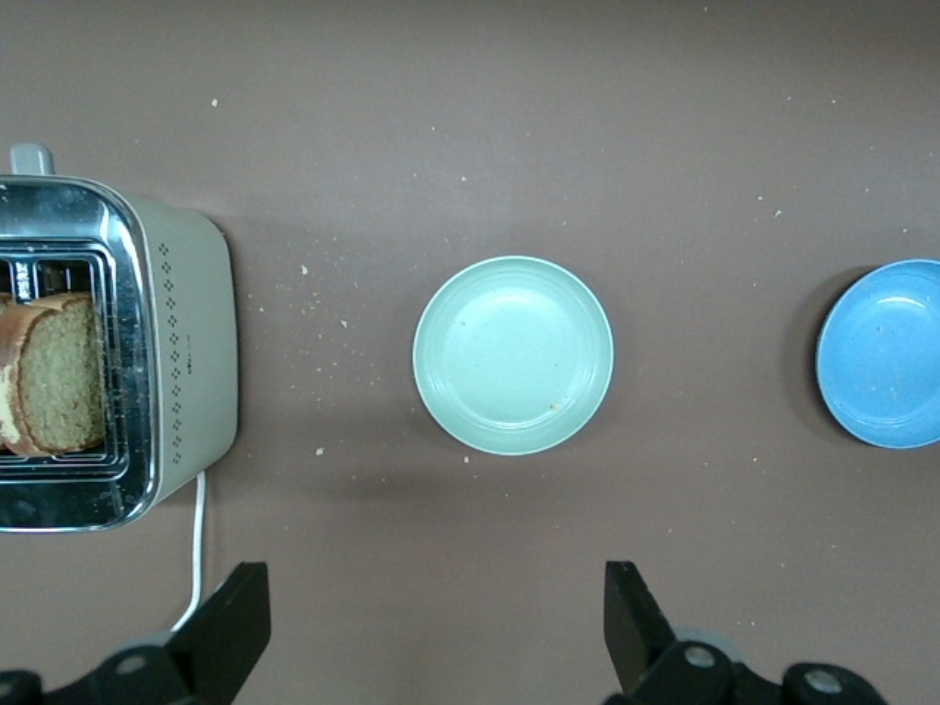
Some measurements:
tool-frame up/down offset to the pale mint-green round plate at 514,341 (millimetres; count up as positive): 43
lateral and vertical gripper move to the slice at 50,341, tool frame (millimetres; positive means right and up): [-262, 56]
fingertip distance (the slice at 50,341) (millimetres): 336
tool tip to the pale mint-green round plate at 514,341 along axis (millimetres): 421
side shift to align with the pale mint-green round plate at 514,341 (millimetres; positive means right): 50
